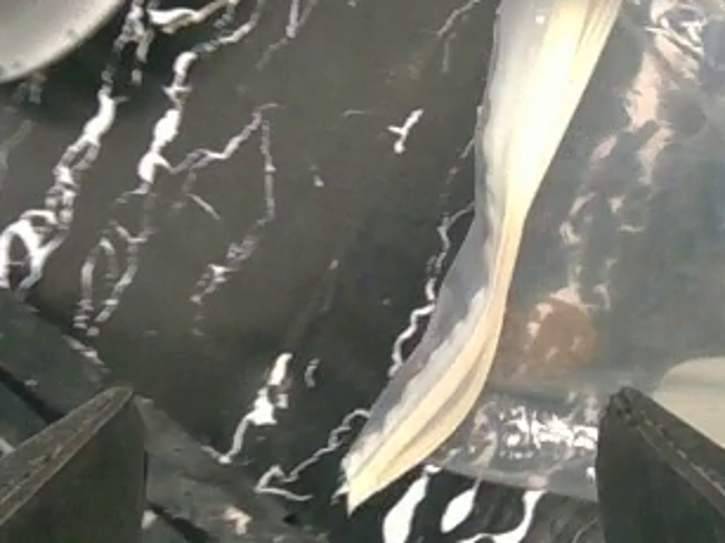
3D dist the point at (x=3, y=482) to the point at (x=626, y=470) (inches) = 3.0
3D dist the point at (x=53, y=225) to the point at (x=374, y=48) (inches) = 6.0
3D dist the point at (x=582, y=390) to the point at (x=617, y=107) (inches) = 3.5
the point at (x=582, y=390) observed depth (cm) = 30.8
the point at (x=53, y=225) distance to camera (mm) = 414
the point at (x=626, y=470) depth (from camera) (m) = 0.133
